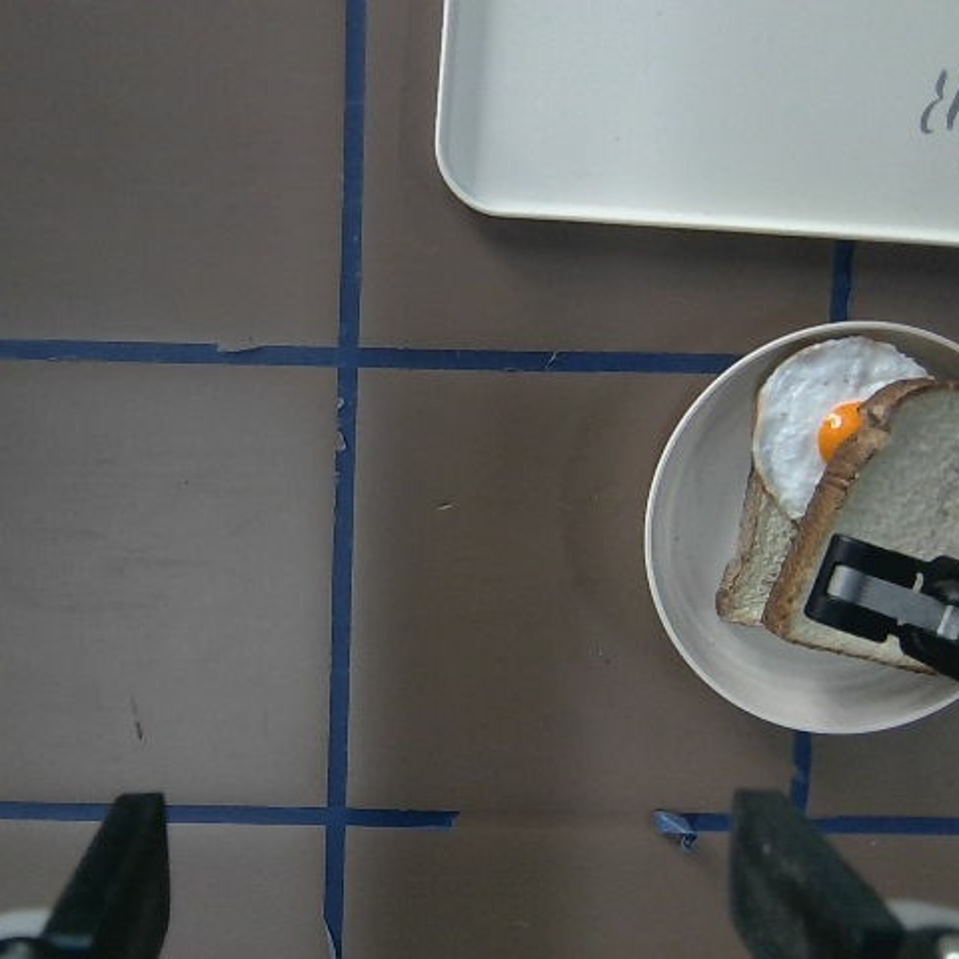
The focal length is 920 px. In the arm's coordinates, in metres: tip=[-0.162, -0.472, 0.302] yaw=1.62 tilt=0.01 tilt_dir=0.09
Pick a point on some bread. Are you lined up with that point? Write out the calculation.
Bread: pixel (912, 488)
Where the gripper would land: (393, 526)
Offset right in the picture ≈ 0.239 m
Offset up in the picture ≈ 0.021 m
Picture right, in the arm's axes = (cos(yaw), sin(yaw)) = (cos(1.62), sin(1.62)) = (-0.049, 0.999)
Picture up, in the arm's axes = (-sin(yaw), cos(yaw)) = (-0.999, -0.049)
Move = offset right * picture right + offset up * picture up = 0.239 * (-0.049, 0.999) + 0.021 * (-0.999, -0.049) = (-0.033, 0.238) m
Goal = tip + move = (-0.162, -0.472) + (-0.033, 0.238) = (-0.195, -0.234) m
Distance to move = sqrt((-0.033)^2 + 0.238^2) = 0.240 m
Lined up (within 0.02 m)? 0.240 >= 0.02, so no
